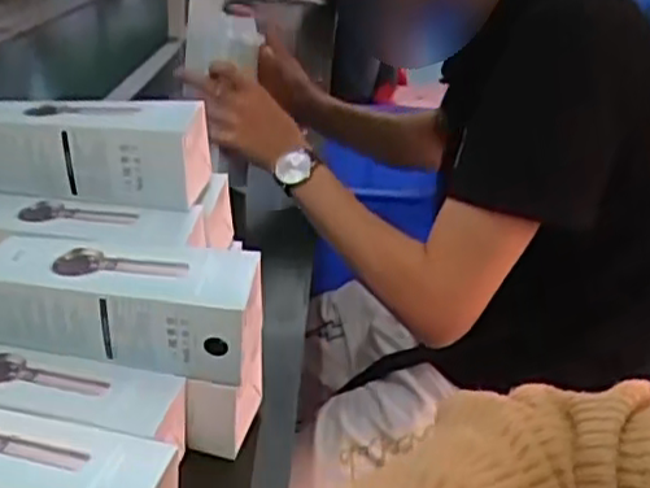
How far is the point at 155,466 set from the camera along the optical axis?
1.353ft

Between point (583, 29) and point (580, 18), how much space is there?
12 mm

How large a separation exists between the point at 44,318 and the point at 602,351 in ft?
2.065

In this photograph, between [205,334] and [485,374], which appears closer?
[205,334]

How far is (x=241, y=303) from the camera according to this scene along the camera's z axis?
0.522m

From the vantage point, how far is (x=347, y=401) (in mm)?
933

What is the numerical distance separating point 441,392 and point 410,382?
0.039 m

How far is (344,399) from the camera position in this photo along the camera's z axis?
93.5 cm

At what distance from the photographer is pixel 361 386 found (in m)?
0.956

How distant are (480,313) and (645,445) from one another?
1.511 ft

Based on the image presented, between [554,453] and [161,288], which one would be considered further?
[161,288]

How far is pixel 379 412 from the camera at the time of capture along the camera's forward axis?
0.894 meters

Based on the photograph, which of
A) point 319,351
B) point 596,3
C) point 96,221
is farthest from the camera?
point 319,351

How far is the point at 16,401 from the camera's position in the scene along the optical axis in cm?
44.7

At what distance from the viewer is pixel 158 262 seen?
19.14 inches

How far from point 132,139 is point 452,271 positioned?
13.46 inches

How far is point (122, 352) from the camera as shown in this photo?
483 millimetres

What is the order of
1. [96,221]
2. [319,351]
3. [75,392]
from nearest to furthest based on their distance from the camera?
1. [75,392]
2. [96,221]
3. [319,351]

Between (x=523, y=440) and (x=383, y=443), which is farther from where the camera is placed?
(x=383, y=443)

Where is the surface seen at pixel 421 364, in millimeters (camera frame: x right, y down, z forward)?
(104, 131, 903)

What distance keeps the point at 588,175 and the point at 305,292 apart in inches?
11.33

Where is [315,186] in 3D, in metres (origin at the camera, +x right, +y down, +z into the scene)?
(-0.010, -0.061, 0.870)

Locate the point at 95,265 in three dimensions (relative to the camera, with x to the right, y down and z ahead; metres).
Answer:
(-0.134, 0.013, 0.478)
